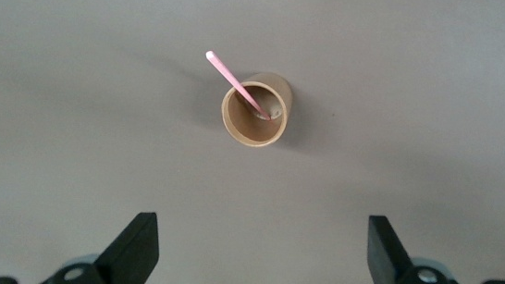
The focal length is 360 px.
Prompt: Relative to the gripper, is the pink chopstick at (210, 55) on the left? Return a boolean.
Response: true

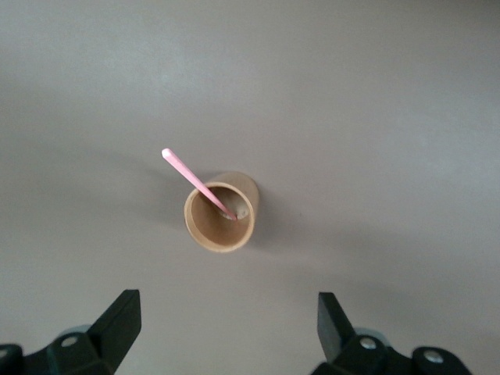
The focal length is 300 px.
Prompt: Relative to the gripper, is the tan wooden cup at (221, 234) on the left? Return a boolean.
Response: true

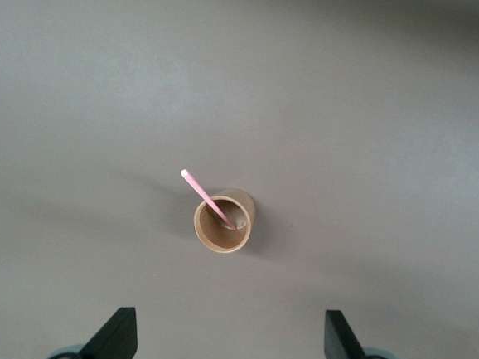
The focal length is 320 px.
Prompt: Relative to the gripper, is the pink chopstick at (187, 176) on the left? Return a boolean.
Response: true

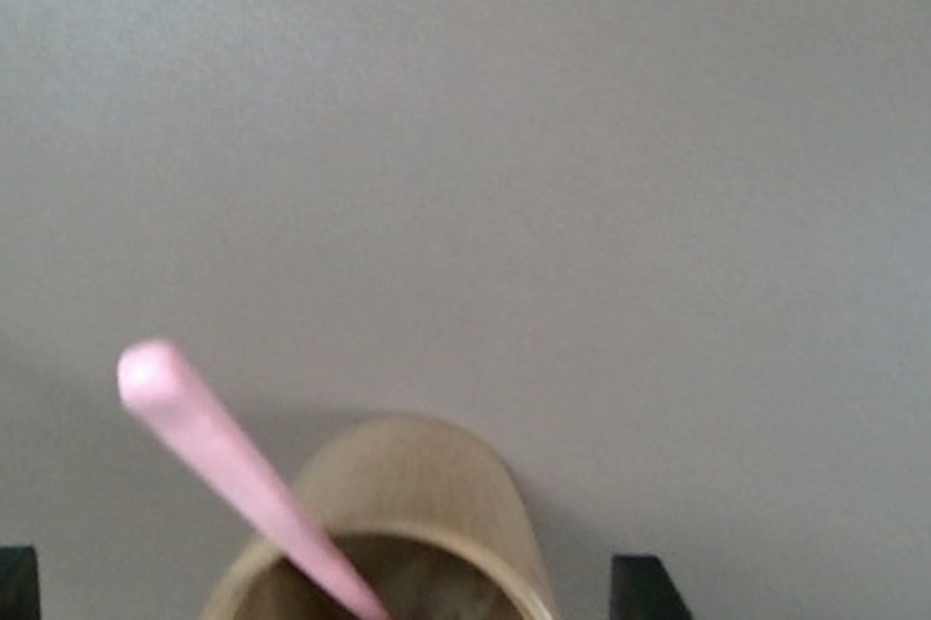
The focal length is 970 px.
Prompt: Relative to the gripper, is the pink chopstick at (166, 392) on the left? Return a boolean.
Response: true

